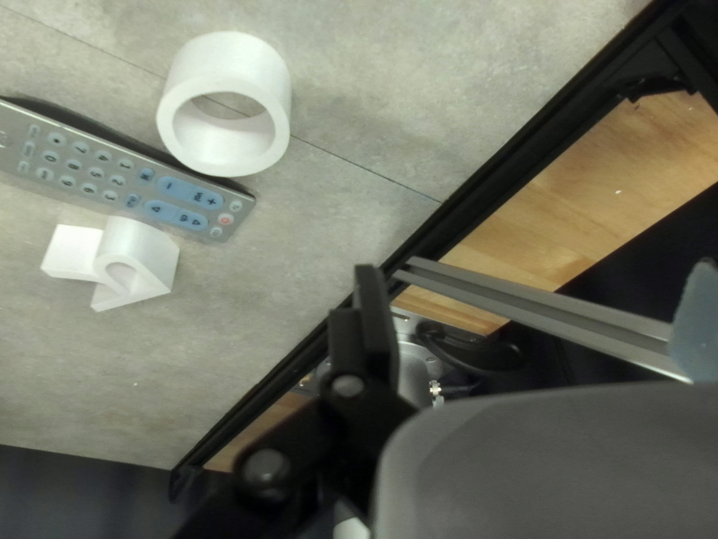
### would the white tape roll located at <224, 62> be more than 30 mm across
Yes

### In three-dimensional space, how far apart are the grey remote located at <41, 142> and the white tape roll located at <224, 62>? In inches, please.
4.5 in

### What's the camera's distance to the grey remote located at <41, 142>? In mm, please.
289 mm

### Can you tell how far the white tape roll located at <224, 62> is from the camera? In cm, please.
25.3 cm

